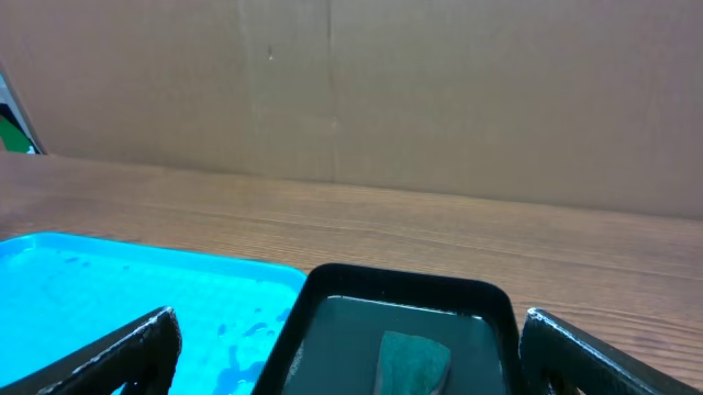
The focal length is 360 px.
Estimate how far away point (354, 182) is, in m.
0.65
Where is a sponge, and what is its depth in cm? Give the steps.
Location: (412, 362)
Edges: (379, 362), (447, 371)
Span in pixels = √((447 − 379)² + (371 − 362)²) = 69 px
Physical span ≈ 5.0 cm
Depth = focal length × physical span / span in pixels = 360 × 5.0 / 69 = 26.1 cm
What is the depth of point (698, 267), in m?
0.42
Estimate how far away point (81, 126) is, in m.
0.76
